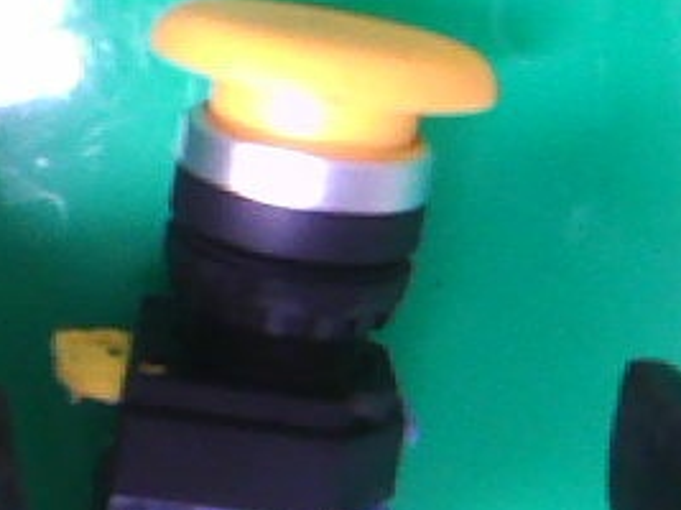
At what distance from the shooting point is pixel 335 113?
0.422 feet

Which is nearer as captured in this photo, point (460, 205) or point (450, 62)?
point (450, 62)

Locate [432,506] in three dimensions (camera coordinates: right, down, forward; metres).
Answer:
(0.012, 0.034, 0.176)

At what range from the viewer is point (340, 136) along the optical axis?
0.130 metres

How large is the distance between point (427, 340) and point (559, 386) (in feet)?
0.064

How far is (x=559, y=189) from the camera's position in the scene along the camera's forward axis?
16.7 cm

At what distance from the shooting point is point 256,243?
0.132 m

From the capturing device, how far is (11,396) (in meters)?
0.162

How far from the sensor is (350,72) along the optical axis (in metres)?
0.125

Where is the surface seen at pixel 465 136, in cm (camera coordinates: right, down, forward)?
(1.6, -1.5, 16.3)

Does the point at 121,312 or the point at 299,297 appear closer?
the point at 299,297

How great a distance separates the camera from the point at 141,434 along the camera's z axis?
13.5 cm

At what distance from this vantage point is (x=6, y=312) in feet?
0.522

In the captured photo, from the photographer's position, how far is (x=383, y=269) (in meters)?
0.138

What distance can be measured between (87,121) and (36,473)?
0.151 ft

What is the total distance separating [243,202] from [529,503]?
0.233 feet

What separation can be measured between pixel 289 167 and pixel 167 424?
3.0cm

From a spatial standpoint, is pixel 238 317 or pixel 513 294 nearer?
pixel 238 317

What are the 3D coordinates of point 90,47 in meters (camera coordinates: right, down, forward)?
(-0.031, -0.026, 0.153)

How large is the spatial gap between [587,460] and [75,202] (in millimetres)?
78
